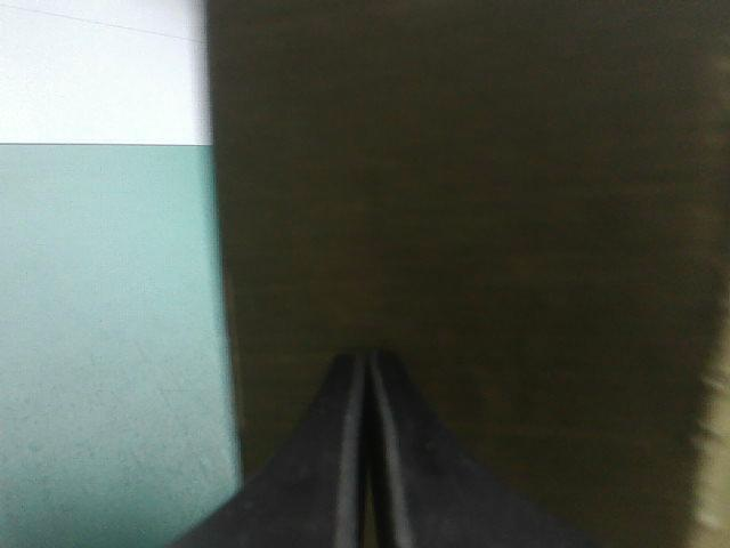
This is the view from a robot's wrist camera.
<question>Estimate the extra distance from the camera to point (315, 379) compared with point (381, 432). Report lengths in cm. Number only.</question>
<answer>4.2</answer>
<question>Estimate the extra distance from the camera to point (374, 467) compared with point (220, 513). Report lengths in cm. Number only.</question>
<answer>3.6</answer>
<question>How far is point (454, 498) from me, looking through this camera (cm)? Number only.</question>
<answer>6.7</answer>
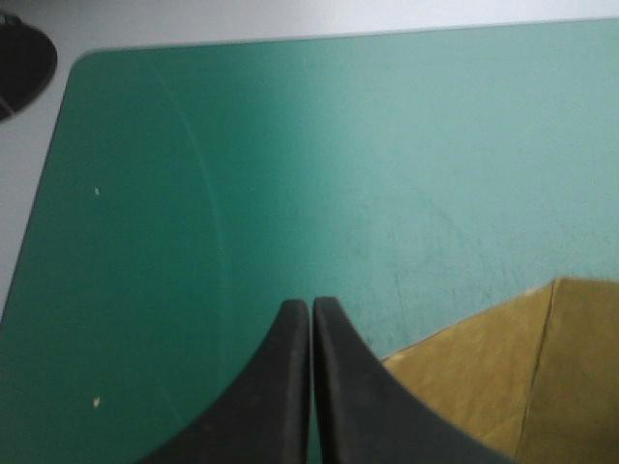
<question>How far is point (268, 411) from me, looking through this camera (cm)? Number only.</question>
<answer>7.1</answer>
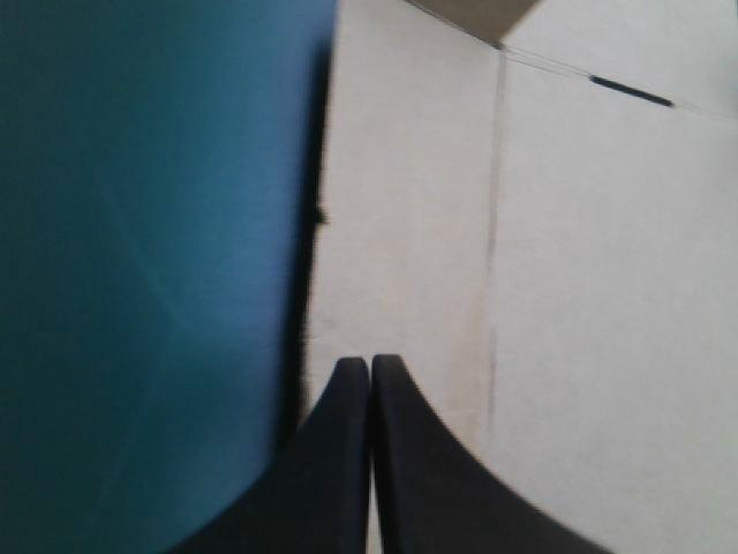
<question>How far is point (213, 42) from me, looking through this camera (cm)? Number only.</question>
<answer>26.6</answer>
